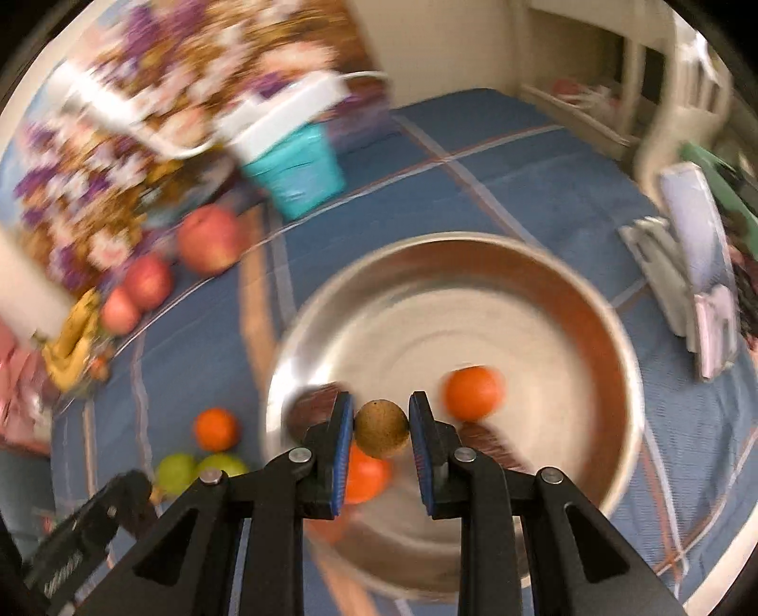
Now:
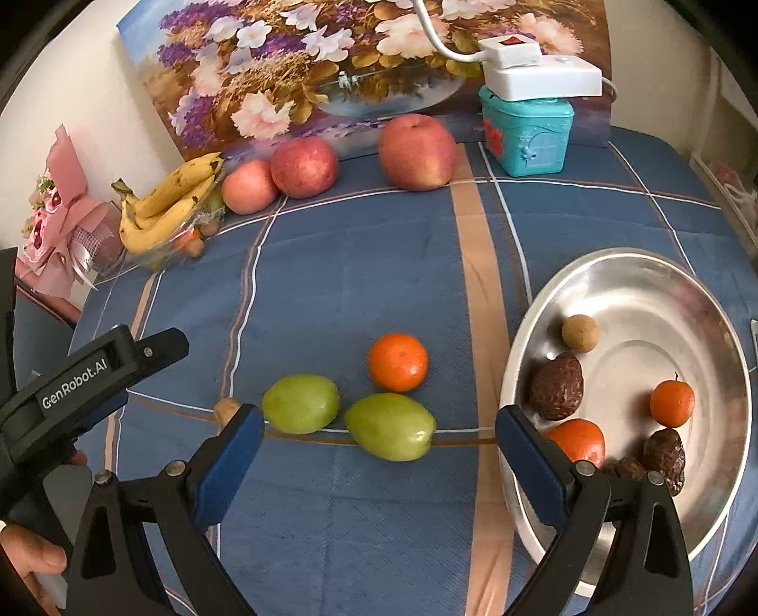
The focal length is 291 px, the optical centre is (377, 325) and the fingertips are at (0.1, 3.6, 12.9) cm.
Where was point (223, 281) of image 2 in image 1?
[126, 395]
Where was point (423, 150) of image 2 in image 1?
[207, 242]
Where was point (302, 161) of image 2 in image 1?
[142, 281]
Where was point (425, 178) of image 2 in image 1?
[215, 264]
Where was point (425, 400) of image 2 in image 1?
[245, 451]
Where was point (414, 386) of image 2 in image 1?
[231, 444]
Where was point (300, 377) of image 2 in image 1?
[172, 456]
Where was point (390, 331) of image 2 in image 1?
[207, 408]
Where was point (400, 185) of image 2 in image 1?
[206, 274]
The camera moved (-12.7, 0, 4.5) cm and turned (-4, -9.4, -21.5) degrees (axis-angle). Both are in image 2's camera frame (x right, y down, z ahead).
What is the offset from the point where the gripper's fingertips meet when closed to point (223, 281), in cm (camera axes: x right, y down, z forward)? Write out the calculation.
In image 1: (126, 395)
Lens distortion: too large to triangulate
Depth ≈ 27.4 cm
Right of the camera ≈ -16.2 cm
Down from the camera ≈ -4.7 cm
From the fingertips = (right, down, depth) - fingertips = (-16.2, -4.7, 27.4) - (0.1, 3.6, 12.9) = (-16.3, -8.3, 14.5) cm
Between the fingers? no
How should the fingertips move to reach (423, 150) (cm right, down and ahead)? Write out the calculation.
In image 1: (207, 242)
Lens distortion: too large to triangulate
Depth ≈ 21.4 cm
Right of the camera ≈ 3.9 cm
Down from the camera ≈ -14.9 cm
From the fingertips = (right, down, depth) - fingertips = (3.9, -14.9, 21.4) - (0.1, 3.6, 12.9) = (3.8, -18.5, 8.5) cm
Between the fingers? no
